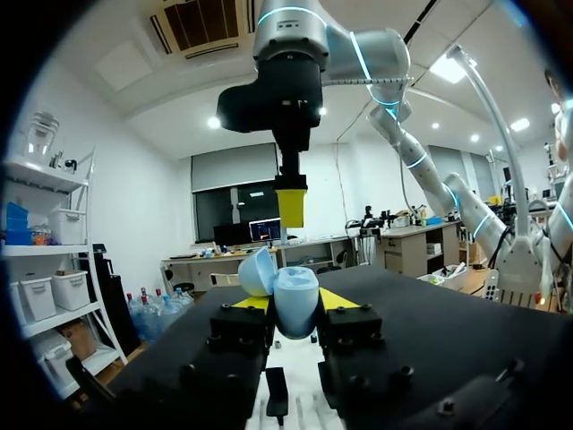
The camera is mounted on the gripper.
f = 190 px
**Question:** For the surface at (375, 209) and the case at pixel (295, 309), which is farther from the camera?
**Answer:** surface at (375, 209)

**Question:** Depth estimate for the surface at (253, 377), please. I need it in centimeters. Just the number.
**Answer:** 5

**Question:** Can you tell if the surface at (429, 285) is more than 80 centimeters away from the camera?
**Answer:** No

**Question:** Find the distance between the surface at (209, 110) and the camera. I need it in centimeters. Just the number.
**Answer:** 189

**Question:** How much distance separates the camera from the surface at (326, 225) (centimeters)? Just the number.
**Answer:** 311

